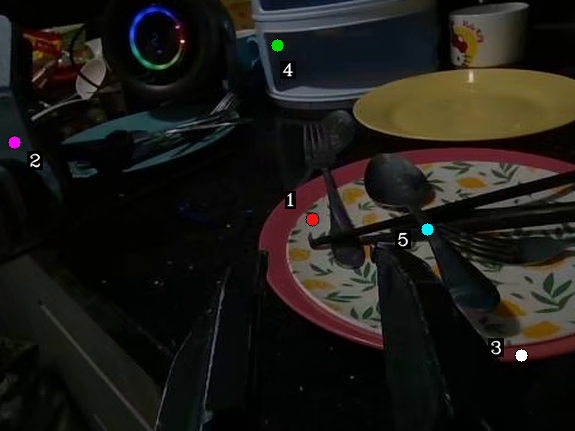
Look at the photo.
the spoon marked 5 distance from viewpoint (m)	0.27
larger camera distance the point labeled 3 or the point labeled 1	point labeled 1
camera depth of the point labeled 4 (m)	0.56
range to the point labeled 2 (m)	0.32
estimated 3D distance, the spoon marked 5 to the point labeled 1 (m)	0.08
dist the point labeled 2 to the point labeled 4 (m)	0.32
